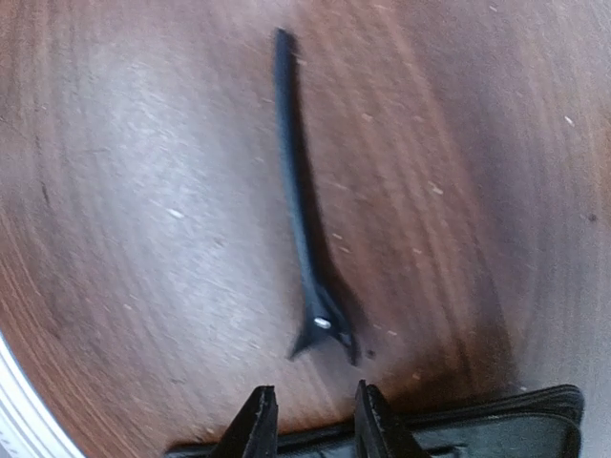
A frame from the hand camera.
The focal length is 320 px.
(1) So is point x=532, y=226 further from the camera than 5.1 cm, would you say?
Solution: Yes.
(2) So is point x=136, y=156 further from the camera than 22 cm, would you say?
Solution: No.
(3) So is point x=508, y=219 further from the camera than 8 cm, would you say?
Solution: Yes.
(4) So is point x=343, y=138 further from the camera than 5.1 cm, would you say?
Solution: Yes.
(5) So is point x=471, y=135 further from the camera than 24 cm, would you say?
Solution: No.
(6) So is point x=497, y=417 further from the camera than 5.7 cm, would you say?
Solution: Yes.
